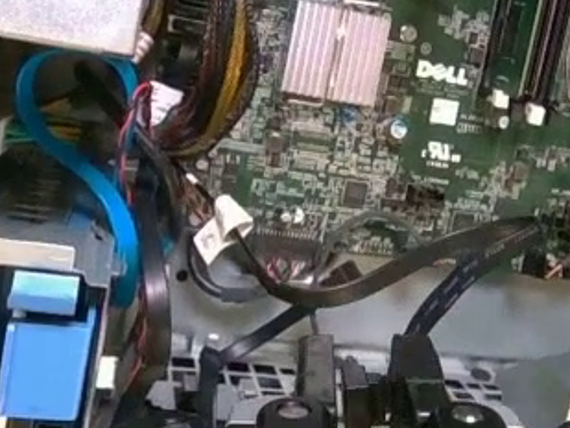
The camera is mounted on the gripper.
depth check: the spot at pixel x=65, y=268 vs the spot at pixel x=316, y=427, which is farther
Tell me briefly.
The more distant is the spot at pixel x=65, y=268.
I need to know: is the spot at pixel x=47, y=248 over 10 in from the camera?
no
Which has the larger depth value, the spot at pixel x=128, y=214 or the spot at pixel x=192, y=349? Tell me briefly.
It would be the spot at pixel x=192, y=349.
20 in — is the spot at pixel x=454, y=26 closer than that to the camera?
yes
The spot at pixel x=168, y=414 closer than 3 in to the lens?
no
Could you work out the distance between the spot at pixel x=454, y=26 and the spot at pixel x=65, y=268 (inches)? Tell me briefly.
Estimated: 8.7 in.
